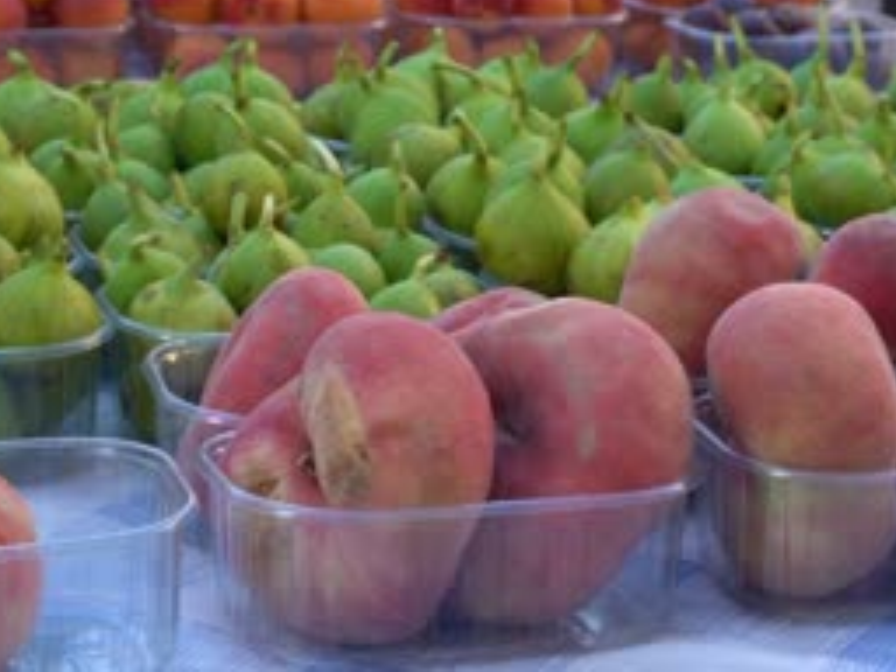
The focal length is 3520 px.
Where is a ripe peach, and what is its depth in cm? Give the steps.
Location: (708, 264)
Opposite edges: (638, 316), (778, 208)
Apparent size = √((778 - 638)² + (316 - 208)²) = 177 px
True size ≈ 7.0 cm
Distance from the camera = focal length × true size / apparent size = 3520 × 7.0 / 177 = 139.2 cm
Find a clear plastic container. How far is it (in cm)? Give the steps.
Location: (442, 575)
Opposite edges: (218, 575), (673, 575)
Apparent size = 673 - 218 = 455 px
True size ≈ 16.4 cm
Distance from the camera = focal length × true size / apparent size = 3520 × 16.4 / 455 = 126.9 cm
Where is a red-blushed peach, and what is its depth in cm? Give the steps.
Location: (362, 460)
Opposite edges: (302, 635), (418, 320)
Apparent size = √((418 - 302)² + (635 - 320)²) = 336 px
True size ≈ 11.9 cm
Distance from the camera = focal length × true size / apparent size = 3520 × 11.9 / 336 = 124.7 cm
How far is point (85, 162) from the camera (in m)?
1.629
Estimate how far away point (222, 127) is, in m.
1.691
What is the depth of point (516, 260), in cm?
153.8
